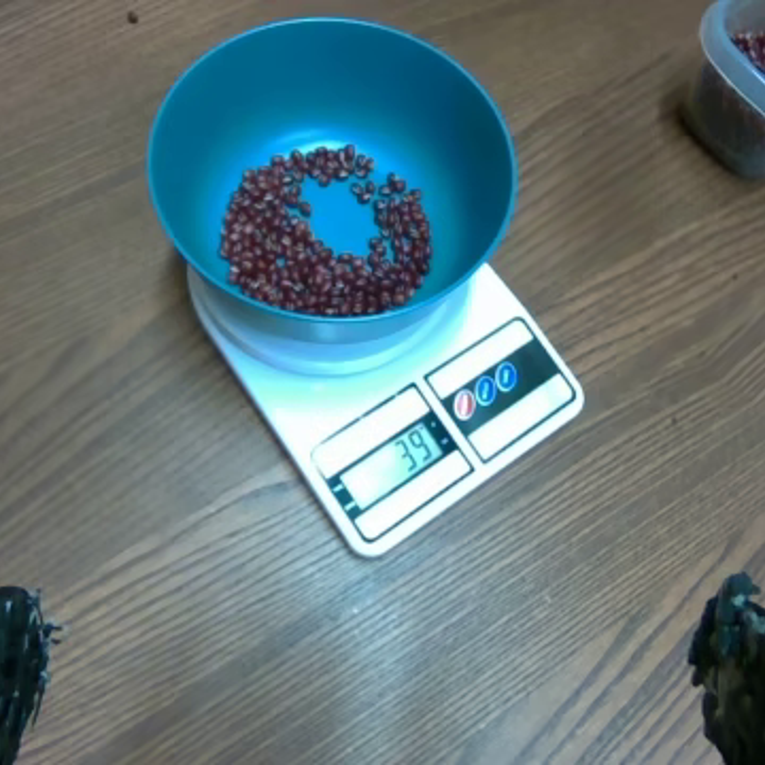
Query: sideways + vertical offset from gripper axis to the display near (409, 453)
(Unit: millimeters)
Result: right 14 millimeters, down 114 millimeters
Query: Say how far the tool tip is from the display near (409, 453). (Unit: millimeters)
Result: 257 millimeters
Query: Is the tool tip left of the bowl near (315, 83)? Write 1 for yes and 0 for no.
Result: 0
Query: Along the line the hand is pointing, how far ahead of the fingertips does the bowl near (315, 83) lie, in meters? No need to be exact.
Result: 0.32 meters
